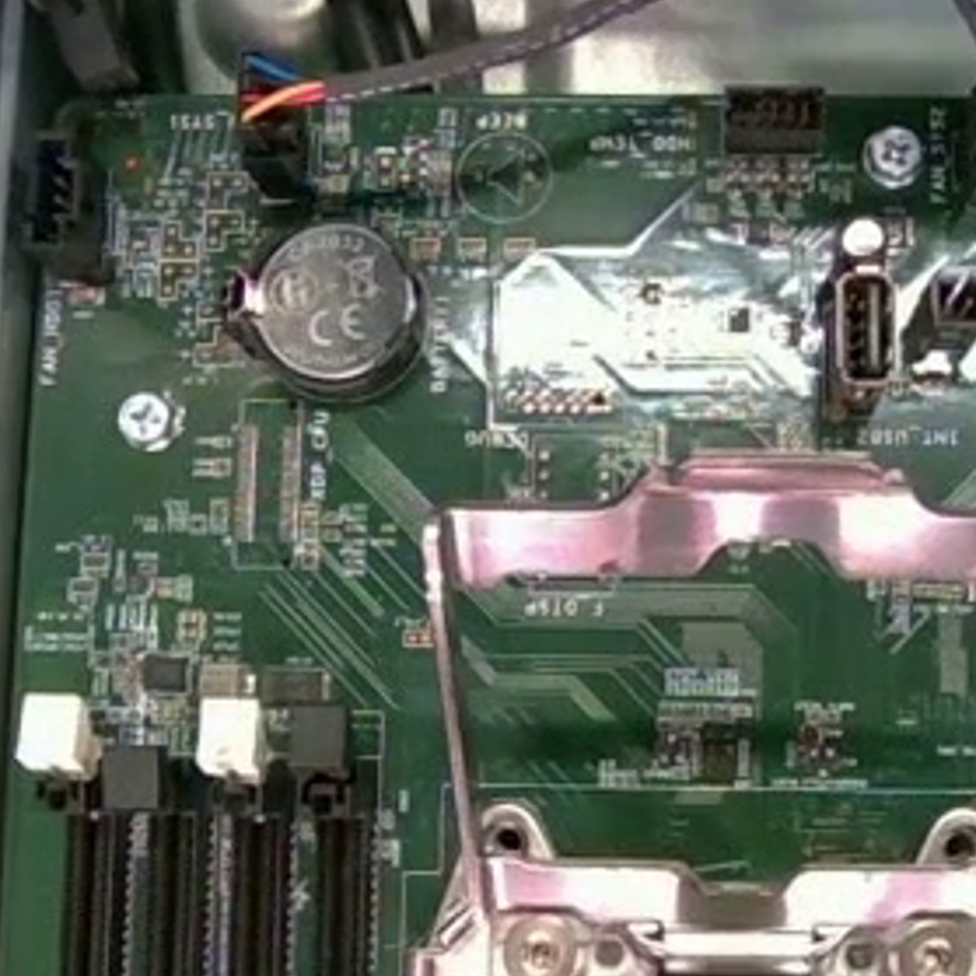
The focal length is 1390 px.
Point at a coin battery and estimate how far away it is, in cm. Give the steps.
Location: (337, 316)
Edges: (270, 249), (401, 380)
Span in the image = sqrt((401 - 270)^2 + (380 - 249)^2) = 185 px
Actual span: about 2.3 cm
Depth = focal length * actual span / span in the image = 1390 * 2.3 / 185 = 17.3 cm
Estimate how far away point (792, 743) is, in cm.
17.1
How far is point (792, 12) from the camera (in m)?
0.20
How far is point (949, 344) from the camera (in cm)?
17.3
